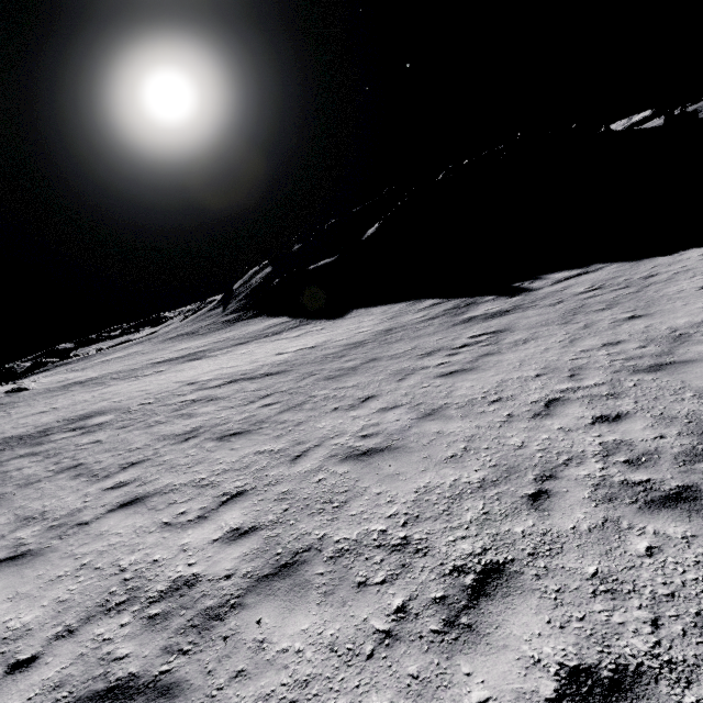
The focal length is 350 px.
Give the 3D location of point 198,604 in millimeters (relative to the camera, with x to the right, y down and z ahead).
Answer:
(-1679, 2774, 3852)

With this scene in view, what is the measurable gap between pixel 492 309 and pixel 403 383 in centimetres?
888

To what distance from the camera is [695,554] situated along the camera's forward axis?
3.09 metres

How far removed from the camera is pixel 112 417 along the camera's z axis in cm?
1359

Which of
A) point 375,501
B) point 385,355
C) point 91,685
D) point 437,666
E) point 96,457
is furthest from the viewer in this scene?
point 385,355

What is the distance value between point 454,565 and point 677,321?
9.52 meters

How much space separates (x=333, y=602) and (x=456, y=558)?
1322 mm

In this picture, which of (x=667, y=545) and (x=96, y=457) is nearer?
(x=667, y=545)

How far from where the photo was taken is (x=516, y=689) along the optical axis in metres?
2.46

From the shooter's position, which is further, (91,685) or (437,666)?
(91,685)

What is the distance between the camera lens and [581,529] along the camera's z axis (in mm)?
3621

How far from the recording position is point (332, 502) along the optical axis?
5086 millimetres

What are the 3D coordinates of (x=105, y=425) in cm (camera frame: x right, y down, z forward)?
(-883, 267, 1265)

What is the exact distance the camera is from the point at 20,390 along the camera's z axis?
26.5 m

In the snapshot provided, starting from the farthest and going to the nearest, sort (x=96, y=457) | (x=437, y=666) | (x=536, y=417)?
(x=96, y=457), (x=536, y=417), (x=437, y=666)

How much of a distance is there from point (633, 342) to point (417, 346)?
6.43 meters

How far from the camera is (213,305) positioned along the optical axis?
7156cm

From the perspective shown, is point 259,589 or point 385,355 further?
point 385,355

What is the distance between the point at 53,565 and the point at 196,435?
4294 millimetres

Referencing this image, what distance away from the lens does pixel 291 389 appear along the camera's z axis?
459 inches

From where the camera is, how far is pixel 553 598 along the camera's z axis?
3.01 meters

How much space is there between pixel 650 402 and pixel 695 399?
57cm

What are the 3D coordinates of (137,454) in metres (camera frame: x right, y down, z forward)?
(-5.48, 2.63, 9.01)
